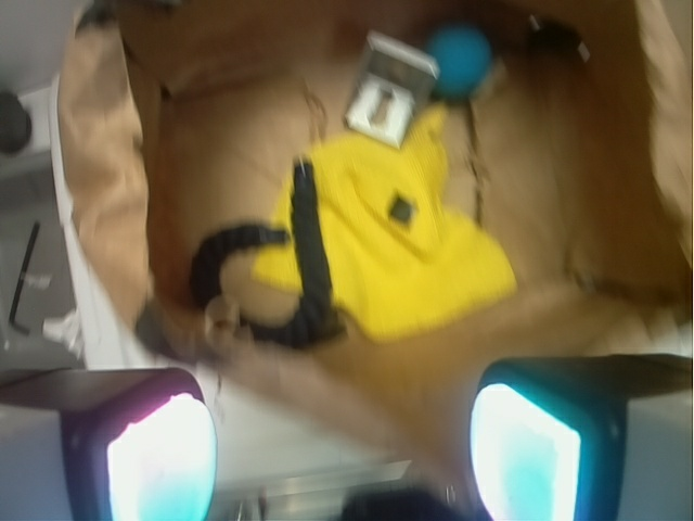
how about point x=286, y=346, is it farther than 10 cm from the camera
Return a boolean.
True
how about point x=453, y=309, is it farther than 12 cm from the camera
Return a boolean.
True
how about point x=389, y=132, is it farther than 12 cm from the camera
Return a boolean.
True
